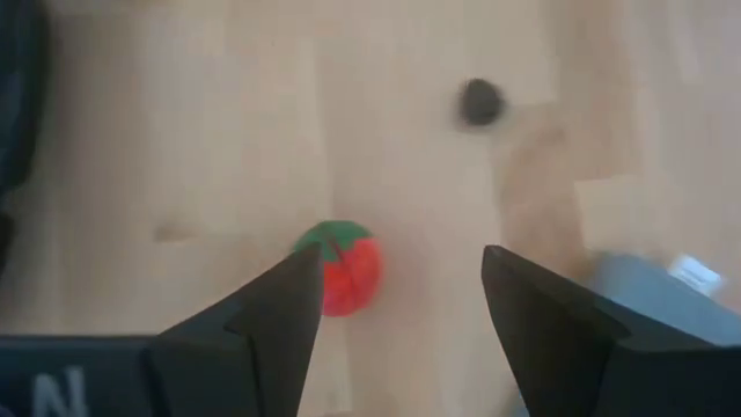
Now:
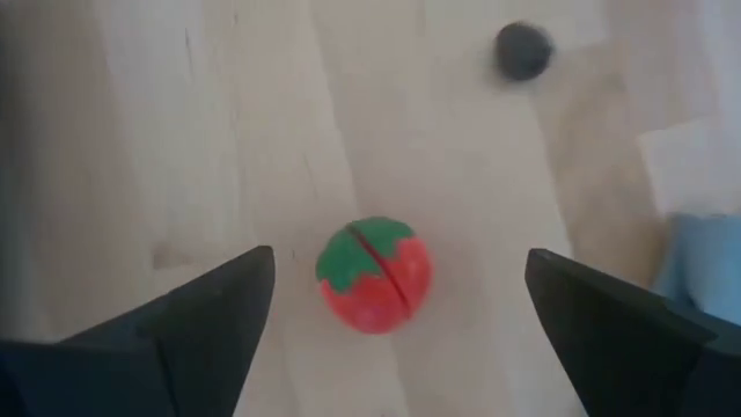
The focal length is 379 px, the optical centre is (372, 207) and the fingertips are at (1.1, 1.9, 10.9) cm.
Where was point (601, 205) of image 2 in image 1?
[536, 235]
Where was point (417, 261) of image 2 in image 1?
[369, 259]
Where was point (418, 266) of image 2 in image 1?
[369, 264]
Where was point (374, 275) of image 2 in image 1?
[335, 267]
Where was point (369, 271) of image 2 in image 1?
[332, 263]
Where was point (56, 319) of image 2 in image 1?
[71, 273]
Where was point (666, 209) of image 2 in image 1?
[592, 244]
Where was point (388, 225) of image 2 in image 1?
[351, 227]
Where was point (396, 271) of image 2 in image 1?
[352, 266]
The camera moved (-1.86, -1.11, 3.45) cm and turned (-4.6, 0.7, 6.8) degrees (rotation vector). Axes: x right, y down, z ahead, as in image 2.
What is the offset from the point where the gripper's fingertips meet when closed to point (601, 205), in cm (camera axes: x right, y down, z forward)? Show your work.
In image 1: (536, 235)
Lens distortion: small
With the camera's turn undone = (536, 235) rotated by (4.6, -0.7, -6.8) degrees = (531, 185)
Disparity in x = 531 - 601 = -70 px
Pixels from centre = 531 - 372 = 159 px
Depth = (focal length × move right - pixels from centre × move ahead) / disparity = (379 × (-1.86) - 159 × 3.45) / (-70) = (-704.94 - 548.55) / (-70) = -1253.49 / (-70) = 17.9 cm
Right of the camera ≈ 11.0 cm
Down from the camera ≈ -0.1 cm
Offset = (right, down, depth) - fingertips = (11.0, -0.1, 17.9) - (1.1, 1.9, 10.9) = (9.9, -2.0, 7.0) cm
Between the fingers? no
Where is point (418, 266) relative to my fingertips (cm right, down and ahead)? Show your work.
In image 1: (369, 264)
Lens distortion: small
With the camera's turn undone = (369, 264) rotated by (4.6, -0.7, -6.8) degrees = (369, 233)
Disparity in x = 369 - 418 = -49 px
Pixels from centre = 369 - 372 = -3 px
Depth = (focal length × move right - pixels from centre × move ahead) / disparity = (379 × (-1.86) - (-3) × 3.45) / (-49) = (-704.94 - (-10.35)) / (-49) = -694.59 / (-49) = 14.2 cm
Right of the camera = (x - centre x) × depth / focal length = (418 - 372) × 14.2 / 379 = 1.7 cm
Down from the camera = (y - centre y) × depth / focal length = (266 - 207) × 14.2 / 379 = 2.2 cm
Offset = (right, down, depth) - fingertips = (1.7, 2.2, 14.2) - (1.1, 1.9, 10.9) = (0.6, 0.3, 3.3) cm
Between the fingers? no
